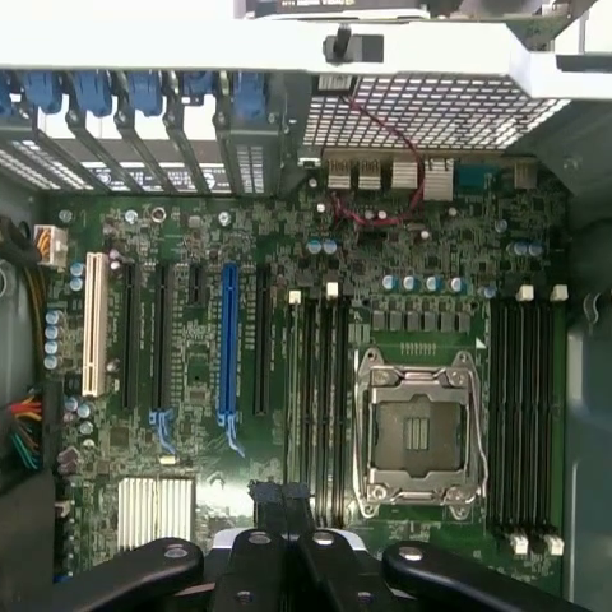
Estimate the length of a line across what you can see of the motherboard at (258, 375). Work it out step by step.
Real size: about 32.3 cm
Opposite edges: (48, 373), (563, 379)
Size in pixels = sqrt((563 - 48)^2 + (379 - 373)^2) = 515 px
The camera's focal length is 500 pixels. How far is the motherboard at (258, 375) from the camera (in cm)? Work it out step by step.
Distance from the camera = focal length * real size / size in pixels = 500 * 32.3 / 515 = 31.4 cm
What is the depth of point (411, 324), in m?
0.31
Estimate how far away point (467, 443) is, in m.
0.30
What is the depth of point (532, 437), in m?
0.31
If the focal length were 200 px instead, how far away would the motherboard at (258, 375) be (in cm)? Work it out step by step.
Distance from the camera = focal length * real size / size in pixels = 200 * 32.3 / 515 = 12.5 cm
